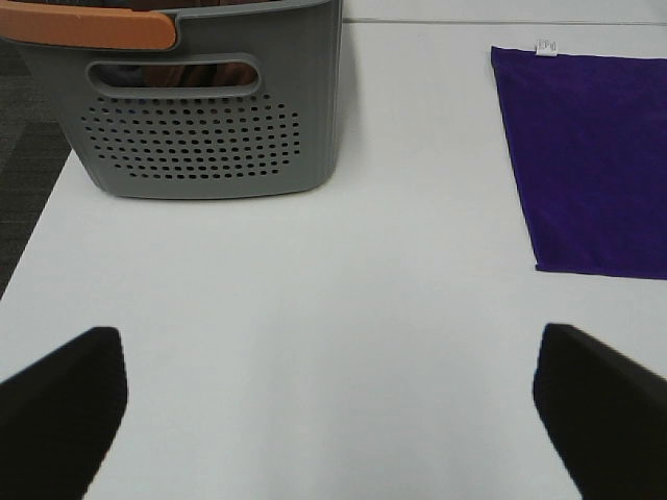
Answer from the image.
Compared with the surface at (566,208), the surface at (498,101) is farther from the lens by 10.7 cm.
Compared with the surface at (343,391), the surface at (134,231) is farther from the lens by 9.5 cm.
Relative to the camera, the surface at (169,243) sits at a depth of 45.4 cm.
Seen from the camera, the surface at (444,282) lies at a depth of 42.9 cm.
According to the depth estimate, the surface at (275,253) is 44.7 cm from the camera.
